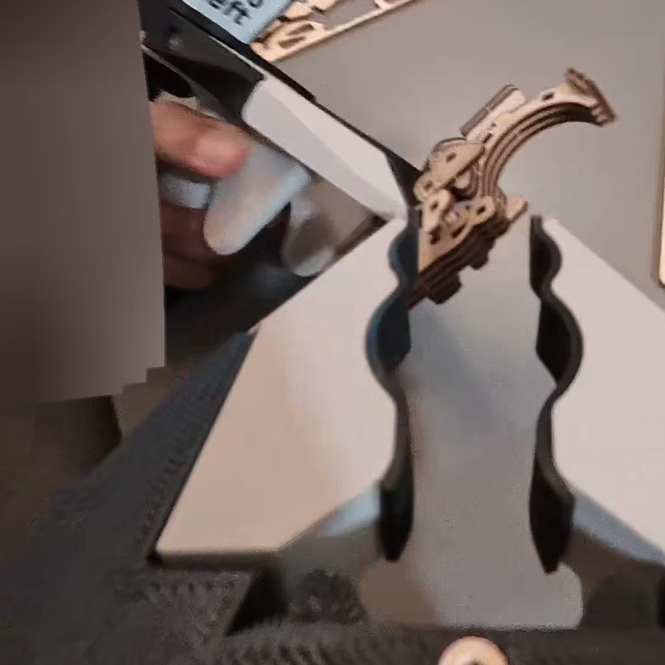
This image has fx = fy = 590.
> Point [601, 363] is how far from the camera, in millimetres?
Around 82 millimetres.
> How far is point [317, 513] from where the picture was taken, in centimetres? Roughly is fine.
Maybe 7 centimetres.
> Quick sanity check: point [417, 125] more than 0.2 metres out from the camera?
yep
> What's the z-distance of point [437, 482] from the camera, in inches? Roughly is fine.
Around 8 inches.
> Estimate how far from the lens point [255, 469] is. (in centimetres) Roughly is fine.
It's roughly 8 centimetres from the lens.
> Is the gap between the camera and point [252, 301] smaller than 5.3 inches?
nope
